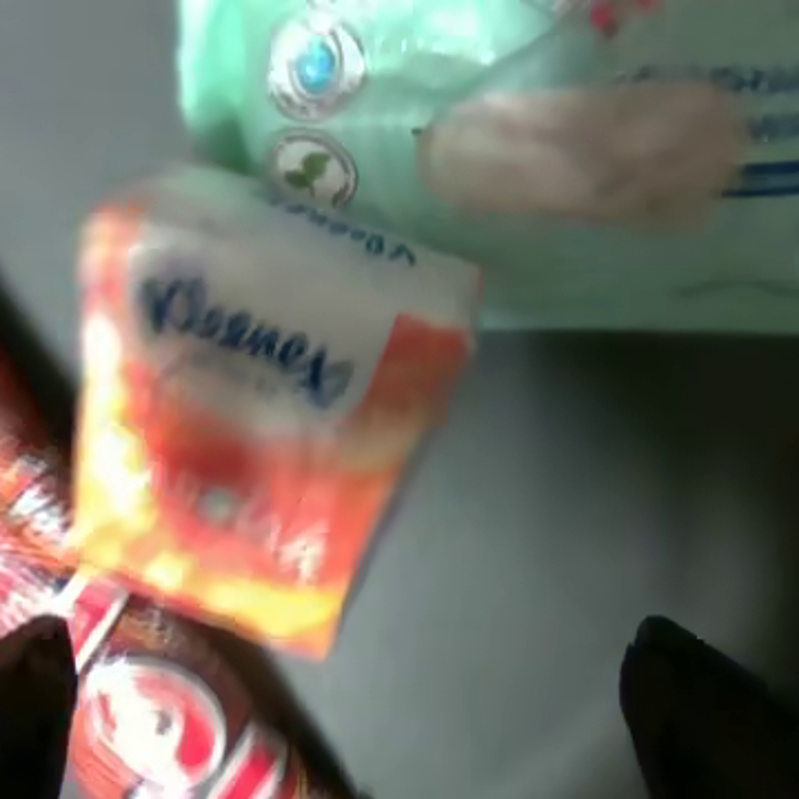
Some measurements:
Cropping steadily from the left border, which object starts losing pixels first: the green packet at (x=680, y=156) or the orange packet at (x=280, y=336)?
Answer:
the orange packet
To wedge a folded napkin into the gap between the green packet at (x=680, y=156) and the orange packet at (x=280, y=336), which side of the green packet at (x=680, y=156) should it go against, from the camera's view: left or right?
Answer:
left
